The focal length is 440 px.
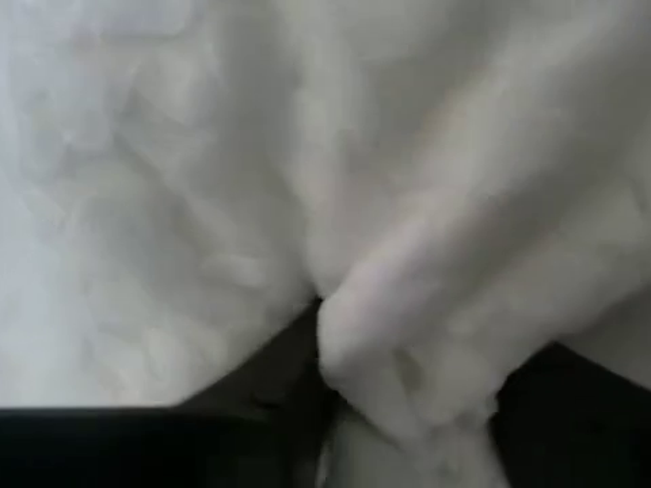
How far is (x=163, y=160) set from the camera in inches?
4.43

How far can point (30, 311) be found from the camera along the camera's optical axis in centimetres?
14.3

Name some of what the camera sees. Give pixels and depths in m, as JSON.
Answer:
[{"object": "white cloth", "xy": [391, 365], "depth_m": 0.083}]

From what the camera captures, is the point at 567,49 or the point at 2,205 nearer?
the point at 567,49

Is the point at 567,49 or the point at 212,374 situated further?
the point at 212,374

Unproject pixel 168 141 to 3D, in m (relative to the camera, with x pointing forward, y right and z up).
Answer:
(0.111, -0.038, 0.025)

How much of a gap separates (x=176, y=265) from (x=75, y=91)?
5.6 centimetres

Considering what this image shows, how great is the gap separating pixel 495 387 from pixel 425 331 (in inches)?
0.63

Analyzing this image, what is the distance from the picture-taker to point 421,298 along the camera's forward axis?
79 mm

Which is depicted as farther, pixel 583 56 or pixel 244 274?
pixel 244 274

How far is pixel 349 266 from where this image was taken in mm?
91

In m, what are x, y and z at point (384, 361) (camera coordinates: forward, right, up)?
(0.082, 0.011, -0.022)

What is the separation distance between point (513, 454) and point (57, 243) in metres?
0.130

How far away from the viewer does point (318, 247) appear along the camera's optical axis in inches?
3.76

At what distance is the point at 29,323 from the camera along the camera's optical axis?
0.143 metres

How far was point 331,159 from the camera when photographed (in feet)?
0.301

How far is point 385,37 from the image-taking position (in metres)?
0.082
